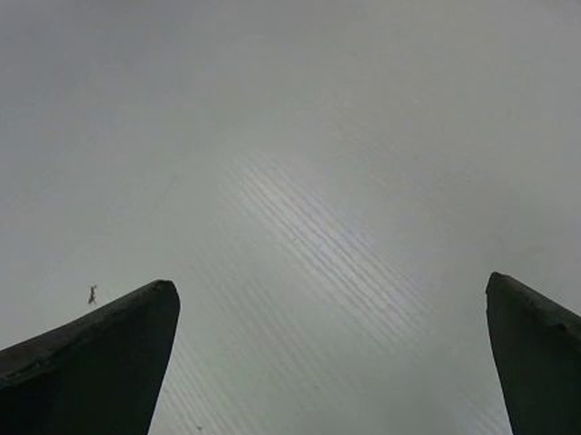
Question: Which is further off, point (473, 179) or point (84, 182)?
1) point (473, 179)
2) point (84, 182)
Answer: 2

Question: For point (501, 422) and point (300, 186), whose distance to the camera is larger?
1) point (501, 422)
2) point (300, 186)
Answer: 2

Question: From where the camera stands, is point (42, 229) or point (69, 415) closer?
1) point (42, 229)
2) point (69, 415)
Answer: 2

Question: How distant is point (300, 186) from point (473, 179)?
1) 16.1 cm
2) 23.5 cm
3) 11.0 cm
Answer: 3

